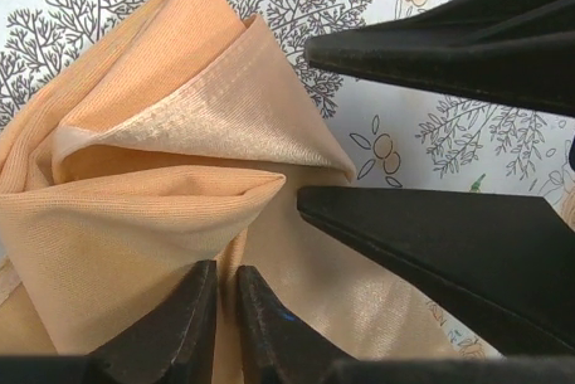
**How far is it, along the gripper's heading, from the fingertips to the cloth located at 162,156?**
~0.8 cm

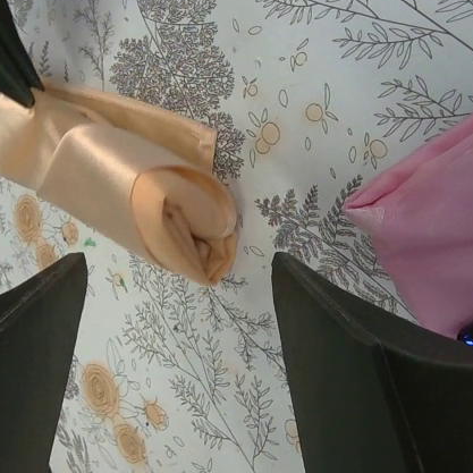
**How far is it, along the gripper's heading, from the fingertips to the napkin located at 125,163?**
~7.0 cm

